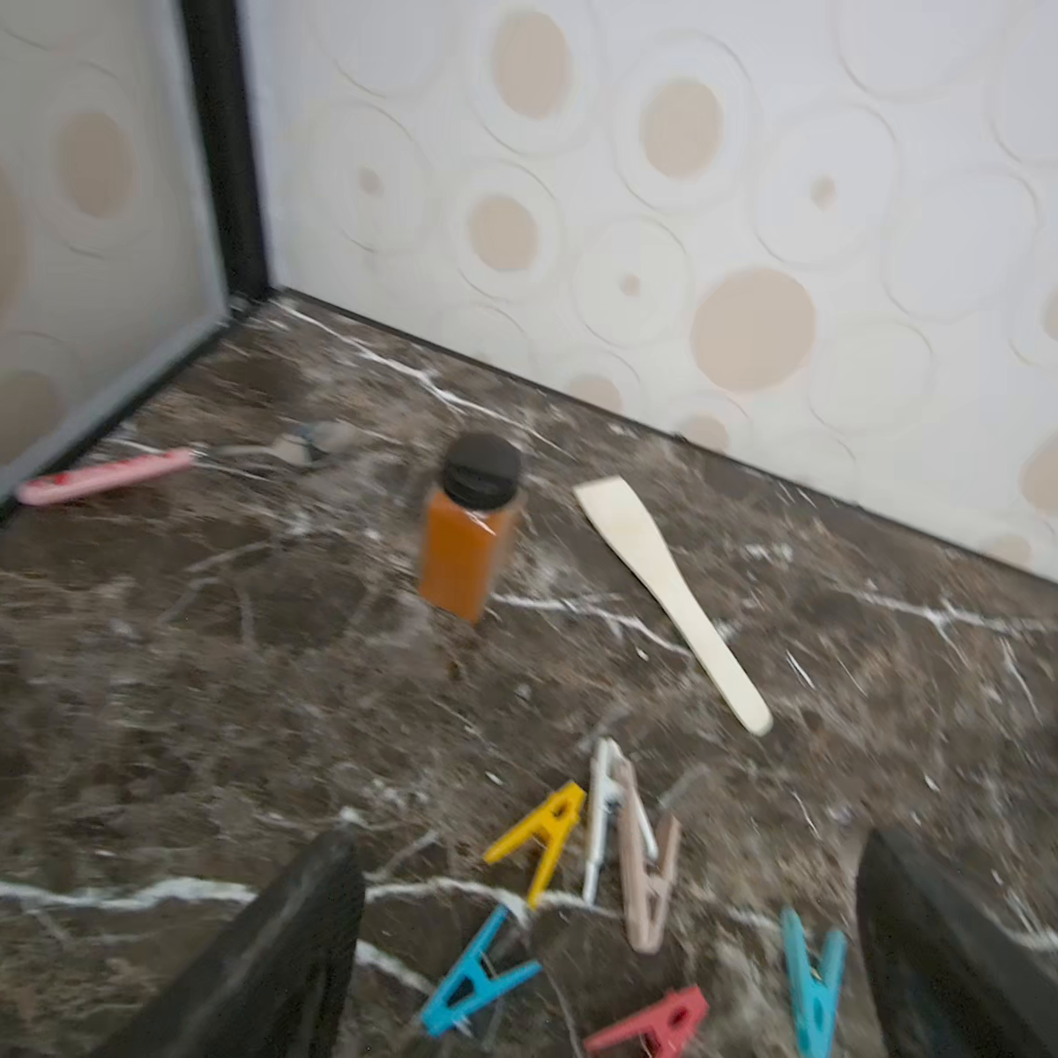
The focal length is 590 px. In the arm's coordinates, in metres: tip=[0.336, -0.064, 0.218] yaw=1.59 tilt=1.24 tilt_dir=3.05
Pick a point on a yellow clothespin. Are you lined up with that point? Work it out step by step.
Yellow clothespin: pixel (550, 824)
Spot straight below the gripper: (448, 1021)
Gap right in the image ≈ 0.036 m
Gap up in the image ≈ 0.073 m
Image right, in the arm's axes = (cos(yaw), sin(yaw)) = (cos(1.59), sin(1.59)) = (-0.019, 1.000)
Image up, in the arm's axes = (-sin(yaw), cos(yaw)) = (-1.000, -0.019)
Move = gap right × image right + gap up × image up = 0.036 × (-0.019, 1.000) + 0.073 × (-1.000, -0.019) = (-0.074, 0.035) m
Target = tip + move = (0.336, -0.064) + (-0.074, 0.035) = (0.262, -0.029) m
Distance to move = √((-0.074)² + 0.035²) = 0.082 m
Lined up (within 0.02 m)? 0.082 ≥ 0.02, so no
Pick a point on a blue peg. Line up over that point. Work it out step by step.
Blue peg: pixel (815, 989)
Spot straight below the gripper: (448, 1021)
Gap right in the image ≈ 0.170 m
Gap up in the image ≈ 0.015 m
Image right, in the arm's axes = (cos(yaw), sin(yaw)) = (cos(1.59), sin(1.59)) = (-0.019, 1.000)
Image up, in the arm's axes = (-sin(yaw), cos(yaw)) = (-1.000, -0.019)
Move = gap right × image right + gap up × image up = 0.170 × (-0.019, 1.000) + 0.015 × (-1.000, -0.019) = (-0.018, 0.170) m
Target = tip + move = (0.336, -0.064) + (-0.018, 0.170) = (0.318, 0.106) m
Distance to move = √((-0.018)² + 0.170²) = 0.171 m
Already lined up (within 0.02 m)? 0.171 ≥ 0.02, so no
